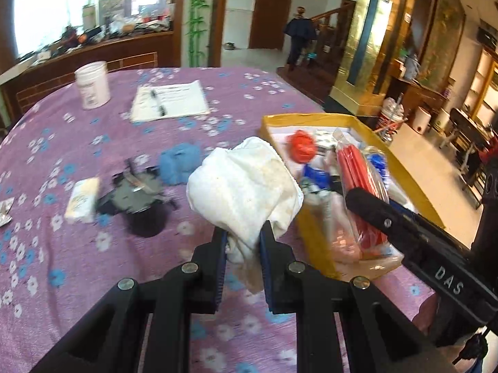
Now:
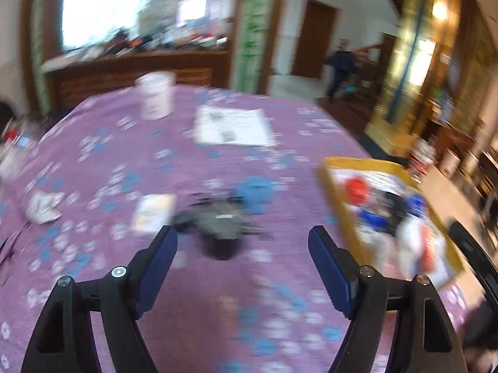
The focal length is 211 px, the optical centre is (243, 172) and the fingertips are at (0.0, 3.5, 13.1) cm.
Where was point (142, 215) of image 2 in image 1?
[73, 201]
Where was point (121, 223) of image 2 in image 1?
[58, 214]
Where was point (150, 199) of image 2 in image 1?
[80, 184]
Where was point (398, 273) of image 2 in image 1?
[349, 239]
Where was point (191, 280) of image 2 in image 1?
[114, 262]
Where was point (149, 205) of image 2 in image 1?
[78, 191]
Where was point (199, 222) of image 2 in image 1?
[114, 198]
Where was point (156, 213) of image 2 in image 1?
[84, 197]
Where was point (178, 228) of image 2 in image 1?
[103, 209]
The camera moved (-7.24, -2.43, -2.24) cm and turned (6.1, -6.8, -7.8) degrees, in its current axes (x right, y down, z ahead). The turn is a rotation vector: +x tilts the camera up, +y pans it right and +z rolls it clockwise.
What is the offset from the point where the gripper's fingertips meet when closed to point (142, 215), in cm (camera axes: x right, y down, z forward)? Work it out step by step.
Same point in image 1: (73, 201)
Lens distortion: too large to triangulate
Estimated depth ≈ 26.4 cm
Right of the camera ≈ -13.8 cm
Down from the camera ≈ 6.0 cm
From the fingertips = (right, down, depth) − fingertips = (-13.8, 6.0, 26.4) − (0.0, 3.5, 13.1) = (-13.8, 2.5, 13.3) cm
Between the fingers? no
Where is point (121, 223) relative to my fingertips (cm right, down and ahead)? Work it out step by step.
Same point in image 1: (58, 214)
Lens distortion: too large to triangulate
Estimated depth ≈ 26.3 cm
Right of the camera ≈ -17.7 cm
Down from the camera ≈ 7.5 cm
From the fingertips = (right, down, depth) − fingertips = (-17.7, 7.5, 26.3) − (0.0, 3.5, 13.1) = (-17.7, 4.0, 13.2) cm
Between the fingers? no
